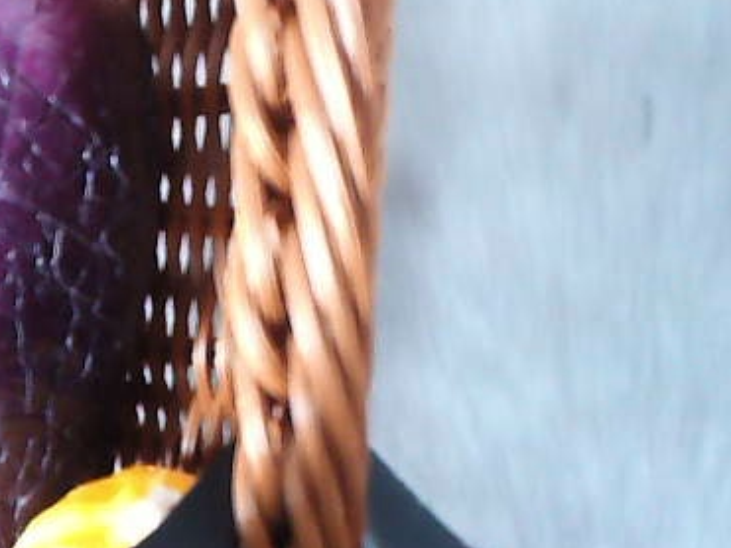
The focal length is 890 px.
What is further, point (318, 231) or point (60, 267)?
point (60, 267)

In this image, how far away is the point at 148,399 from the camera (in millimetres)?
179

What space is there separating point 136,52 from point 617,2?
155 millimetres

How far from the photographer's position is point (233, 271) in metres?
0.094

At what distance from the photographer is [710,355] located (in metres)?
0.237

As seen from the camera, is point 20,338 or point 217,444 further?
point 217,444

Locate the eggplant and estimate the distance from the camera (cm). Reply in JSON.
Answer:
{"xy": [8, 276], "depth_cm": 14.9}

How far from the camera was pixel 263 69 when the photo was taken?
0.299ft

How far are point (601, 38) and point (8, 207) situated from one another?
0.595 ft

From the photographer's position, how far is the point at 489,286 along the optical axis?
266 mm

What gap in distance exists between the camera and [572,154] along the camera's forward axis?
26.1 centimetres

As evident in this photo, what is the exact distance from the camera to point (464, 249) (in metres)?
0.271

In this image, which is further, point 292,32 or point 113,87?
point 113,87

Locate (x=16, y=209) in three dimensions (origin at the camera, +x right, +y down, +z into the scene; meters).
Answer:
(-0.059, -0.011, 0.148)

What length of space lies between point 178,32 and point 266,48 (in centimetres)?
9.2

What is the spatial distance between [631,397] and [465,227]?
0.068 m

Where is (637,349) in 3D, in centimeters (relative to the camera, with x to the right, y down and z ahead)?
(7.3, 2.0, 24.5)

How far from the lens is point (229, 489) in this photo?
4.05 inches
